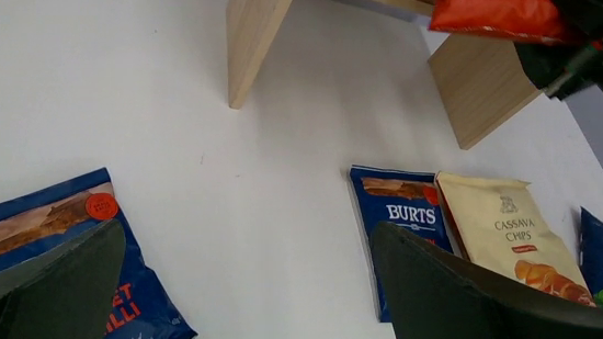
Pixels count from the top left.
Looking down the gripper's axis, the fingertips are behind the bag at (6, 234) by 0.114 m.
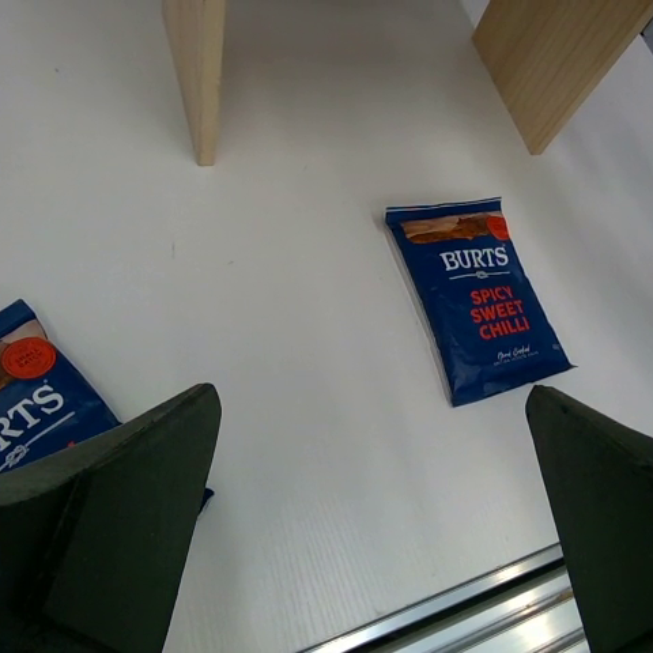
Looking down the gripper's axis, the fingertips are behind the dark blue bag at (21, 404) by 0.096 m.
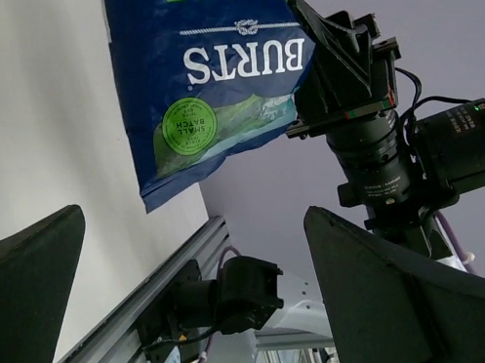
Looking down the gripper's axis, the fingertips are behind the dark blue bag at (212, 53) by 0.092 m.
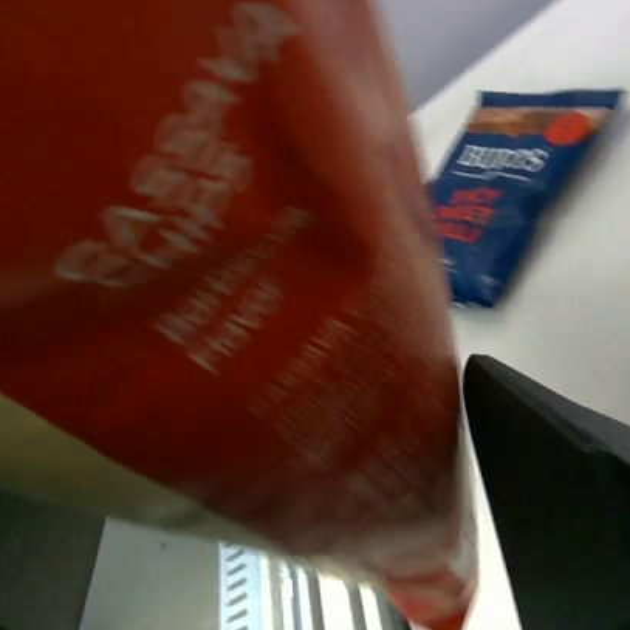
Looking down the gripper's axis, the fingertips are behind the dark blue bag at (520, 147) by 0.295 m.
